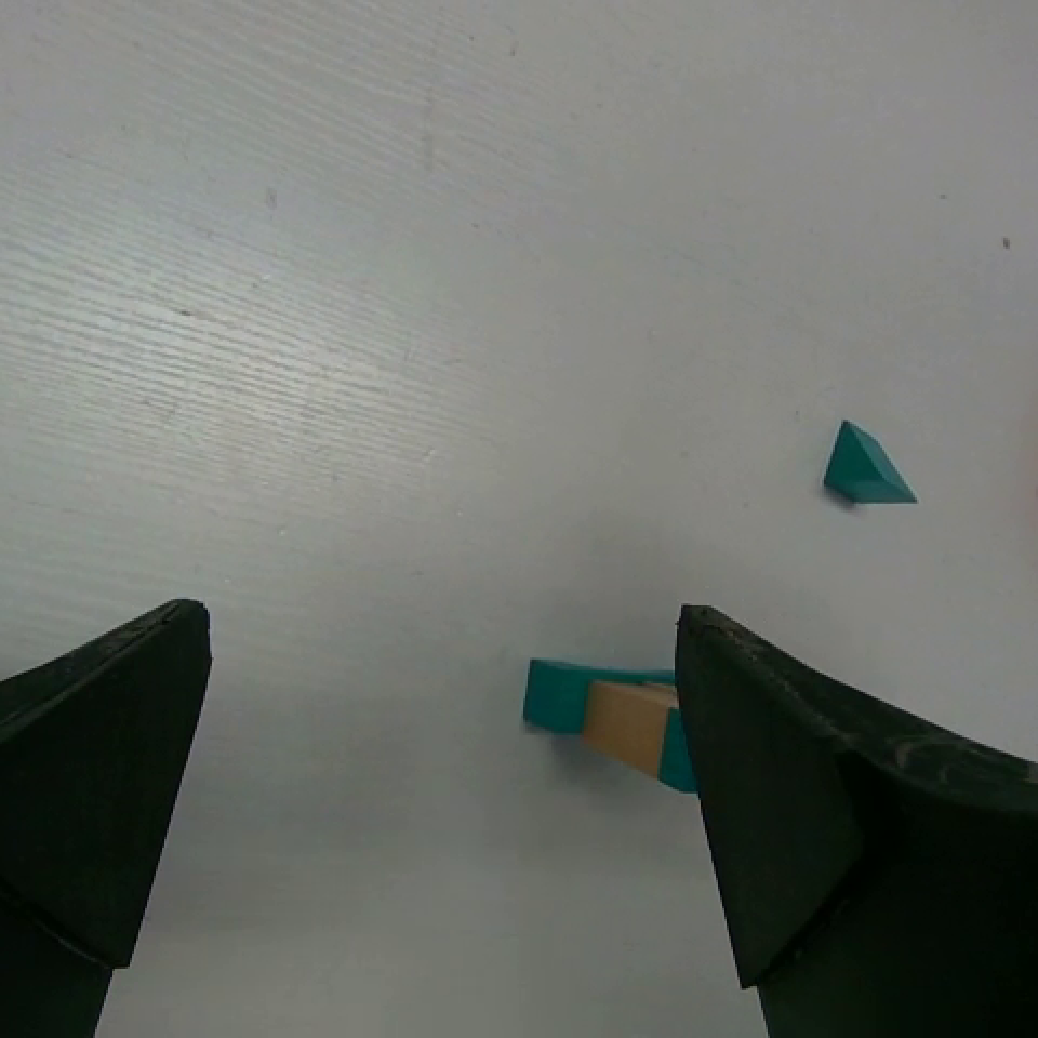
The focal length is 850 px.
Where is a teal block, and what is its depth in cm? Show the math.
Pixel: (861, 474)
Endpoints: (834, 452), (916, 499)
Span in pixels = √((916 - 834)² + (499 - 452)²) = 95 px
Physical span ≈ 4.3 cm
Distance from the camera = focal length × physical span / span in pixels = 850 × 4.3 / 95 = 38.5 cm
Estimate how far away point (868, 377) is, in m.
0.422
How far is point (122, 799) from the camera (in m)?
0.114
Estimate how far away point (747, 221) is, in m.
0.388
